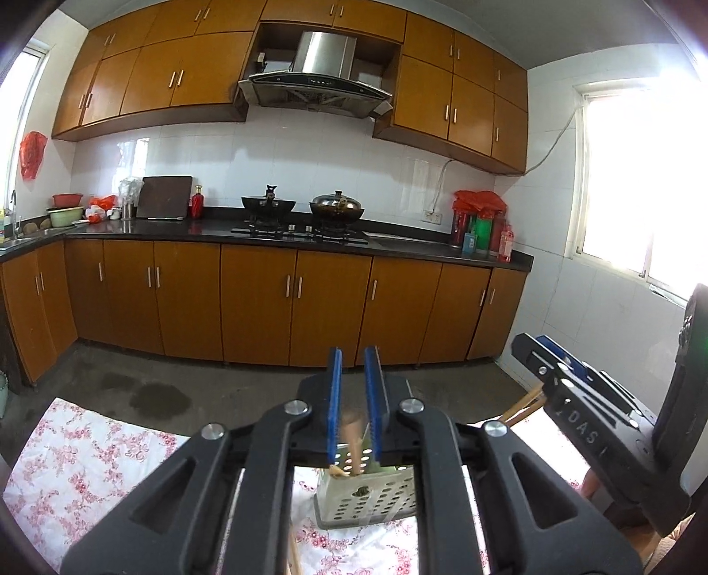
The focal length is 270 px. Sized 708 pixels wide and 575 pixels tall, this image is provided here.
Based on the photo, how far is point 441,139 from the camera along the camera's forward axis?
1463 mm

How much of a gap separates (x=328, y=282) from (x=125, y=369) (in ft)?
4.389

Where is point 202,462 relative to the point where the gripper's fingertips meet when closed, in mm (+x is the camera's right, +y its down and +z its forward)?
(-35, 6, -84)

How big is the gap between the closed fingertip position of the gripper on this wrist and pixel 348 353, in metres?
1.455

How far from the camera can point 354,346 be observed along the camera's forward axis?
1536mm

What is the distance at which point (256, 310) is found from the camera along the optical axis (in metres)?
1.337

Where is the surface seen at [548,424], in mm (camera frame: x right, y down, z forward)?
(430, 297, 424)

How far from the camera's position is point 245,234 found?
4.164ft

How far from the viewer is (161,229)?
118.4 cm

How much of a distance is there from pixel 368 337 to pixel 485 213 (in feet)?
4.121

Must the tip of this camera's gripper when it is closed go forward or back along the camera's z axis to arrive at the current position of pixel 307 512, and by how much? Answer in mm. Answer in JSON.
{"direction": "forward", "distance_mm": 115}

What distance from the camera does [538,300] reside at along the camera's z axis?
1.565 meters

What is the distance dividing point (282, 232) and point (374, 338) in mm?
779

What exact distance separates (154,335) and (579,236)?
2.700 meters

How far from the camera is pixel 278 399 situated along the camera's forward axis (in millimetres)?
1289

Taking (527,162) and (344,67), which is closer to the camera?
(344,67)

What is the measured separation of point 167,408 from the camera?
101.0cm

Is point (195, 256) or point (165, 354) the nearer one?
point (195, 256)

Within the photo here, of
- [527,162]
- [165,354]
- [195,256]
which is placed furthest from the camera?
[527,162]

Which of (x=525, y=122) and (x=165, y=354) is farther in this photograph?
(x=525, y=122)

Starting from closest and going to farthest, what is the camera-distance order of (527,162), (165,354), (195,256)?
(195,256) < (165,354) < (527,162)

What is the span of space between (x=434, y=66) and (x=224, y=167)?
5.133 ft

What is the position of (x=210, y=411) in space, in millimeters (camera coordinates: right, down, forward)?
(-686, 595, 1091)

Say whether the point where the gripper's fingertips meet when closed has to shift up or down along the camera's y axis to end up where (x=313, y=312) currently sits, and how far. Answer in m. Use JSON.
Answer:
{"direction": "down", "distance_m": 0.089}

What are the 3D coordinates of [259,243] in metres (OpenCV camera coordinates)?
(-0.442, -0.218, 1.234)

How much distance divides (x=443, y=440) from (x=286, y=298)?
134.7 centimetres

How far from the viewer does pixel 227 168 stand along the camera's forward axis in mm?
1576
